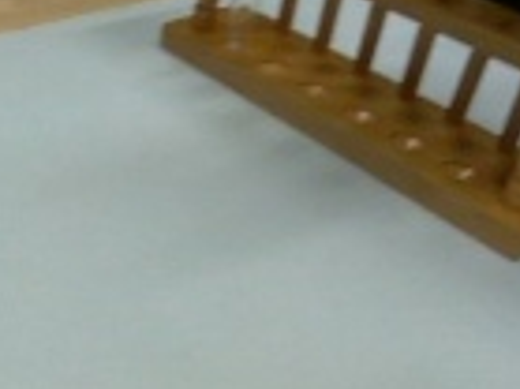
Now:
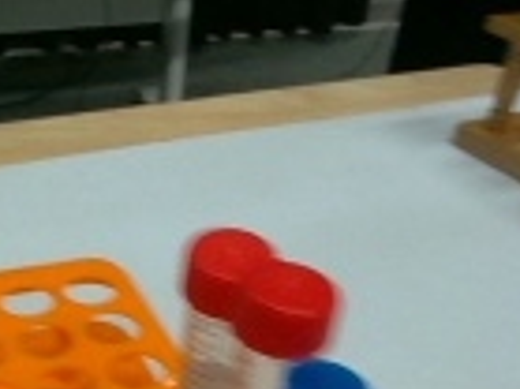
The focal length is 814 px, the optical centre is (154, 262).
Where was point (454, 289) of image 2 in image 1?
[131, 229]
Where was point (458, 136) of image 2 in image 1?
[165, 38]
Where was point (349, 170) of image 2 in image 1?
[37, 89]
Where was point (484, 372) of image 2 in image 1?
[147, 331]
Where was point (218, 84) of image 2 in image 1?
out of view
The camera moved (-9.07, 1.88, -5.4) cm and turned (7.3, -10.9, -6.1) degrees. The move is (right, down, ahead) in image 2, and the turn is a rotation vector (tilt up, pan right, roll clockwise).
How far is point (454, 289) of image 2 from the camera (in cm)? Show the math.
In image 1: (131, 229)
Lens distortion: small
Corrected for the turn = (131, 229) rotated by (-7.3, 10.9, 6.1) degrees = (285, 339)
Parallax in x = 285 - 454 = -169 px
Pixels from centre = 285 - 154 = 131 px
Depth = (focal length * move right - pixels from centre * move ahead) / parallax = (814 * (-9.07) - 131 * (-5.4)) / (-169) = (-7382.98 - (-707.4)) / (-169) = -6675.58 / (-169) = 39.5 cm
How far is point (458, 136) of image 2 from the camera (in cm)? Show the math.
In image 1: (165, 38)
Lens distortion: small
Corrected for the turn = (165, 38) rotated by (-7.3, 10.9, 6.1) degrees = (338, 153)
Parallax in x = 338 - 458 = -120 px
Pixels from centre = 338 - 154 = 184 px
Depth = (focal length * move right - pixels from centre * move ahead) / parallax = (814 * (-9.07) - 184 * (-5.4)) / (-120) = (-7382.98 - (-993.6)) / (-120) = -6389.38 / (-120) = 53.2 cm
